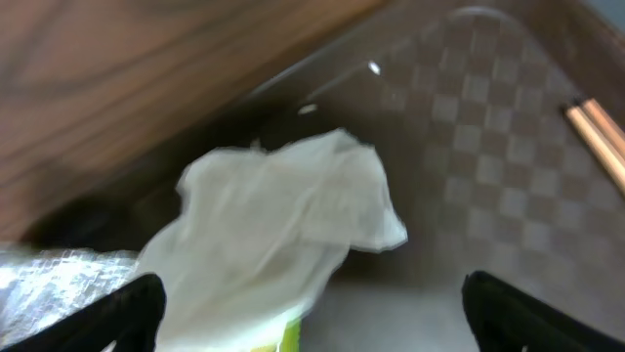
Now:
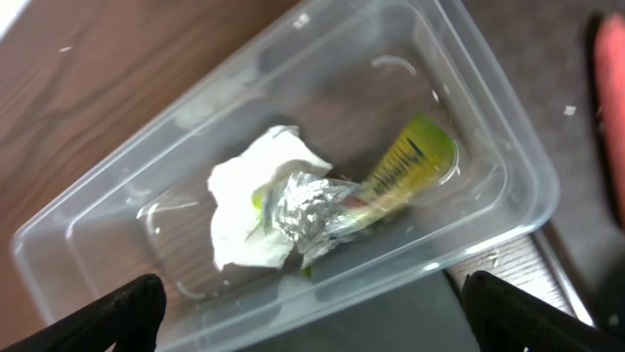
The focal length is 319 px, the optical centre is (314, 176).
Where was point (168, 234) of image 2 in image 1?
out of view
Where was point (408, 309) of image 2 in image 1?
out of view
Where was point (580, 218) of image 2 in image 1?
out of view
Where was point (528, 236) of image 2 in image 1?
out of view
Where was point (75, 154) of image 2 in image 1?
out of view
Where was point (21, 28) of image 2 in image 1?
out of view
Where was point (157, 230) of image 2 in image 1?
out of view
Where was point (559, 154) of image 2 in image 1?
out of view
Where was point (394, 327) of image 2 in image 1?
out of view
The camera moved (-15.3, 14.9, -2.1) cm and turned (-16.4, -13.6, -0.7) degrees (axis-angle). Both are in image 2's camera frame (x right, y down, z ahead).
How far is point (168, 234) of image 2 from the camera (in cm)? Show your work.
Match in image 1: out of view, so can't triangulate
Depth ≈ 30.6 cm
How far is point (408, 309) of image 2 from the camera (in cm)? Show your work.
Match in image 1: out of view, so can't triangulate
Depth ≈ 24.0 cm
